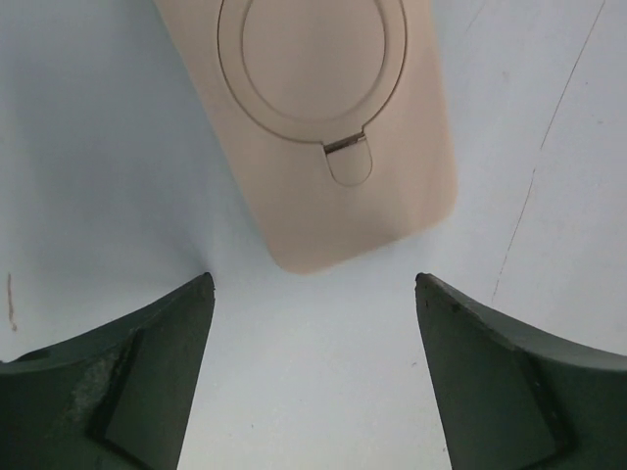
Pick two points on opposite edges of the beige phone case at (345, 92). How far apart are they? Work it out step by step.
Actual span ~ 7.7 cm
Edges: (219, 141), (438, 57)
Apparent span = sqrt((438 - 219)**2 + (141 - 57)**2) = 235 px
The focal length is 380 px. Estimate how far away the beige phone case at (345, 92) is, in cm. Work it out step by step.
Depth = focal length * actual span / apparent span = 380 * 7.7 / 235 = 12.5 cm
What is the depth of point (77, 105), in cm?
11.8
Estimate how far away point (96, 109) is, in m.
0.119
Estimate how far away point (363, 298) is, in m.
0.174
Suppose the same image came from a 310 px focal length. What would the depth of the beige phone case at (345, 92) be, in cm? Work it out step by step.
Depth = focal length * actual span / apparent span = 310 * 7.7 / 235 = 10.2 cm
